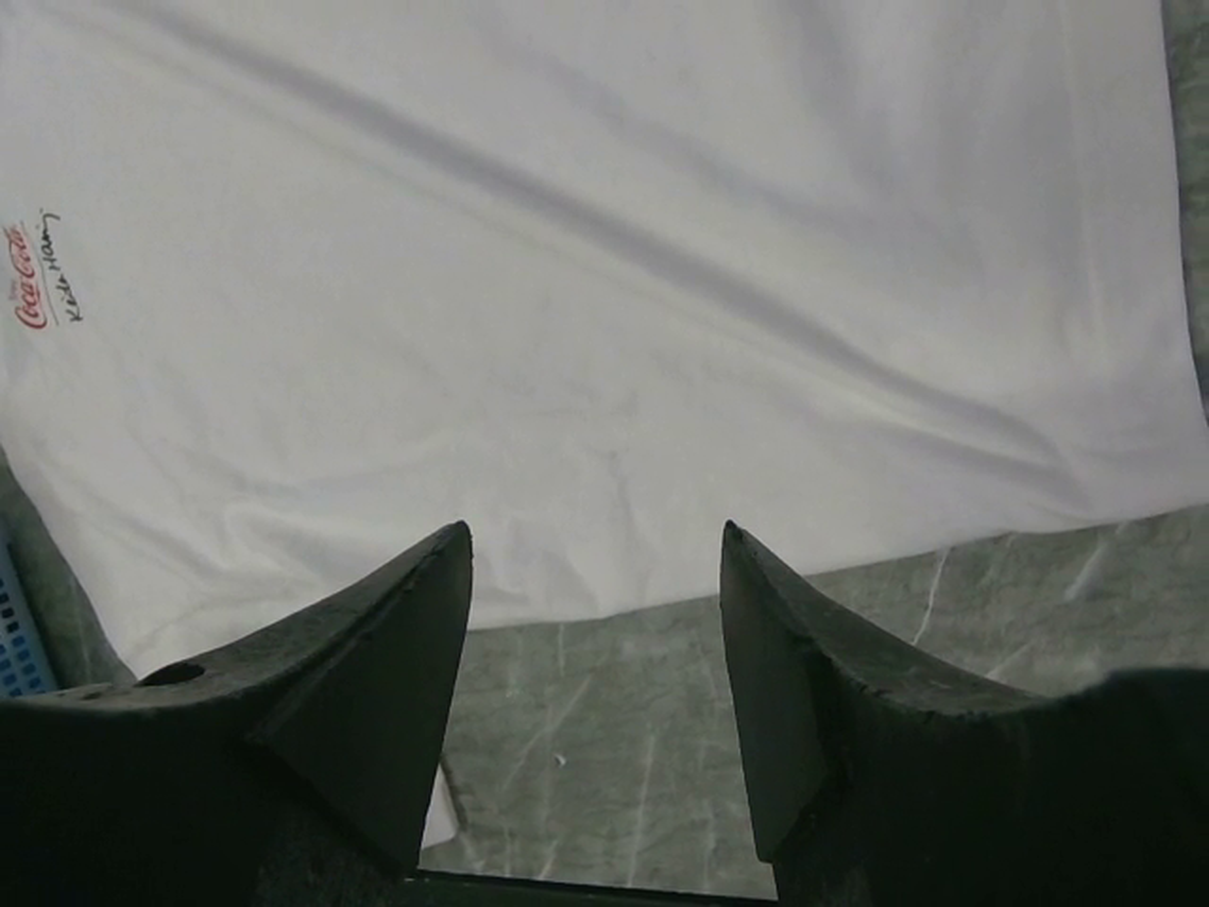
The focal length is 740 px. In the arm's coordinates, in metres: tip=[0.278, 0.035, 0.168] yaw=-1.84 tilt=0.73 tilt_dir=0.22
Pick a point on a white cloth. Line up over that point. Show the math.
White cloth: pixel (594, 282)
Where the gripper would land: (767, 407)
Gap right in the image ~ -0.073 m
Gap up in the image ~ 0.047 m
Image right, in the arm's axes = (cos(yaw), sin(yaw)) = (cos(-1.84), sin(-1.84)) = (-0.266, -0.964)
Image up, in the arm's axes = (-sin(yaw), cos(yaw)) = (0.964, -0.266)
Move = gap right * image right + gap up * image up = -0.073 * (-0.266, -0.964) + 0.047 * (0.964, -0.266) = (0.065, 0.058) m
Target = tip + move = (0.278, 0.035) + (0.065, 0.058) = (0.343, 0.093) m
Distance to move = sqrt(0.065**2 + 0.058**2) = 0.087 m
Lined up before moving (within 0.02 m)? 0.087 >= 0.02, so no
